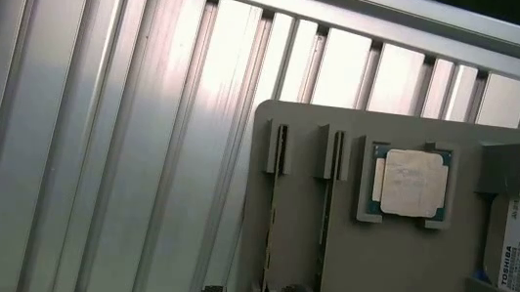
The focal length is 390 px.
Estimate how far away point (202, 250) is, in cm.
27.1
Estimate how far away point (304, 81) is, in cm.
27.0
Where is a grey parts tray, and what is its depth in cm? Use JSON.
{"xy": [374, 269], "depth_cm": 26.7}
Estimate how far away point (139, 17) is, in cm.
26.5
